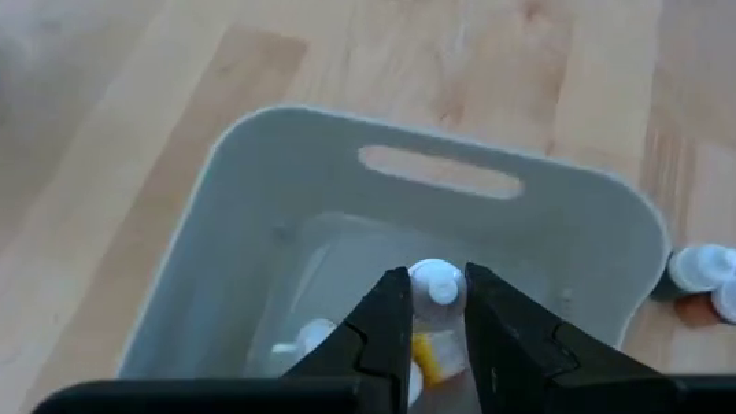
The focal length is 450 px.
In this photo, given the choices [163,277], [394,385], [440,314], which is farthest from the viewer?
[163,277]

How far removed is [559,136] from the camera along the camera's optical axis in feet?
0.731

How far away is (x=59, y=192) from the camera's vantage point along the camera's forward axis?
0.228 meters

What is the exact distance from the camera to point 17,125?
0.243 m

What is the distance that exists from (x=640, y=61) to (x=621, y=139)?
5.3cm

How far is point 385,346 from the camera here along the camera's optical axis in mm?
68

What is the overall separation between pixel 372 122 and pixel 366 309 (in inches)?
2.81

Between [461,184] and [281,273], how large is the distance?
9.5cm

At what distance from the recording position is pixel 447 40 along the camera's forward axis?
9.76 inches

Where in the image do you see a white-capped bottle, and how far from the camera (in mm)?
[435,284], 97 mm

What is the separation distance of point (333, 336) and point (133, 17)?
0.883ft

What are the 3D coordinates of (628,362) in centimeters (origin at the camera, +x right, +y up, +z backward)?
(3.7, -2.2, -6.1)

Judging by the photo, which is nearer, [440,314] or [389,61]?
[440,314]

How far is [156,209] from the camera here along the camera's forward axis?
0.222 metres

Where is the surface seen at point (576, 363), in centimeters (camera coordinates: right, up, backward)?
(2.9, -2.2, -6.0)

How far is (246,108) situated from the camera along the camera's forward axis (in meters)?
0.239

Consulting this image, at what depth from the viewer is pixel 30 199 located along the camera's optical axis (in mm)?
227

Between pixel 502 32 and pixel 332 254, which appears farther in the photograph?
pixel 502 32
